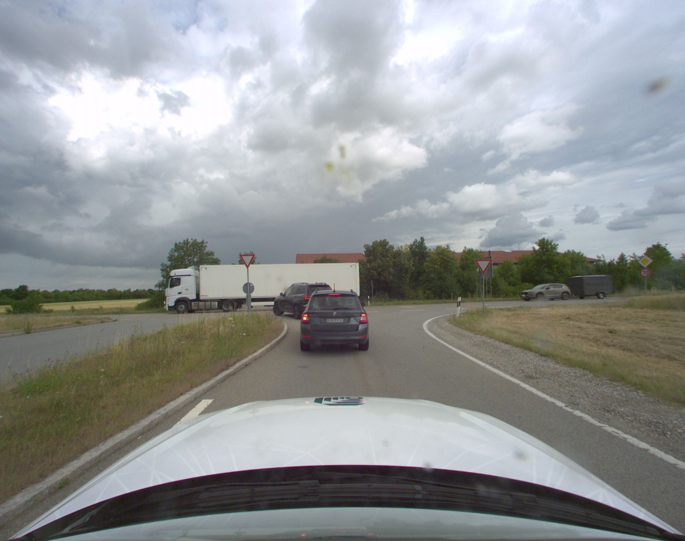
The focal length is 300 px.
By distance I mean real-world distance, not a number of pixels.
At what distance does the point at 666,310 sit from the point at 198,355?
20.1 metres

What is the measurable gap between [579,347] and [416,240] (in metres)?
42.7

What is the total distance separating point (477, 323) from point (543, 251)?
3942 cm

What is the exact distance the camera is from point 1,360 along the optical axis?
686 centimetres

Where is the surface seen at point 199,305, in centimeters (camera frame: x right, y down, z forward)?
(-1205, 294, 2466)

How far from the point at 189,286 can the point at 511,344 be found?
79.3 feet

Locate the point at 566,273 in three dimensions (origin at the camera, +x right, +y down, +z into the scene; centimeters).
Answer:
(3108, 43, 4236)

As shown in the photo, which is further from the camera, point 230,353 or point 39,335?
point 39,335

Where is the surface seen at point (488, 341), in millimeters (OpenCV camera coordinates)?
(3982, 1926, 8178)

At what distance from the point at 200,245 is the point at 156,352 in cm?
3430

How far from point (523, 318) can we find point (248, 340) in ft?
38.5

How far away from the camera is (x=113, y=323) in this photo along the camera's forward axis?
1467 cm

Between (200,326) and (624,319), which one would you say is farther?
(624,319)

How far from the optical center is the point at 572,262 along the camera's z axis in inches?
1635

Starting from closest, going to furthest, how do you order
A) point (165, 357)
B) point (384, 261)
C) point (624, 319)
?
point (165, 357) → point (624, 319) → point (384, 261)

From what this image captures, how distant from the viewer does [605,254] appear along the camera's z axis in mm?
46763

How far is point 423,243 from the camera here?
4849 centimetres

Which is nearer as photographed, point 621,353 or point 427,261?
point 621,353

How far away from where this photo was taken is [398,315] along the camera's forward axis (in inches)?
627

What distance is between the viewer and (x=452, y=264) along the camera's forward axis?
133 ft

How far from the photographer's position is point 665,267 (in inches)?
1740

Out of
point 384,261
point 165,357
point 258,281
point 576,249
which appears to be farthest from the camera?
point 576,249

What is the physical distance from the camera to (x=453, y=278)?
39.9 m
